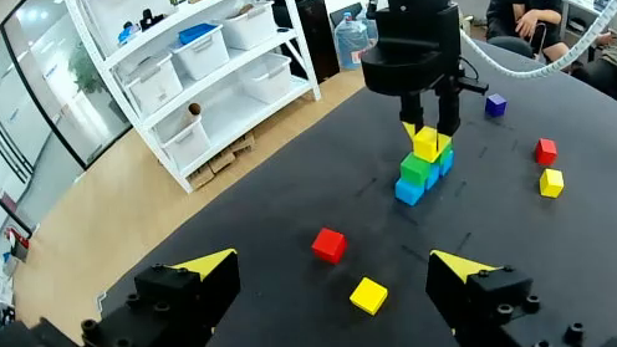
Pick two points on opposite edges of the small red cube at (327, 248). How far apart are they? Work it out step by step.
Physical size ~ 3.7 cm
Endpoints: (322, 259), (336, 232)
Size in pixels = sqrt((336 - 322)**2 + (259 - 232)**2) = 30 px
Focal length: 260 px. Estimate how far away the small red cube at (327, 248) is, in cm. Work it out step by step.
Distance = focal length * physical size / size in pixels = 260 * 3.7 / 30 = 32.1 cm
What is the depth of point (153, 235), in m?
1.295
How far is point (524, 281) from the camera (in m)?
0.059
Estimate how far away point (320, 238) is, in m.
0.314
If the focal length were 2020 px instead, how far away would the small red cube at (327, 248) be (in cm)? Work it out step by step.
Distance = focal length * physical size / size in pixels = 2020 * 3.7 / 30 = 249.1 cm
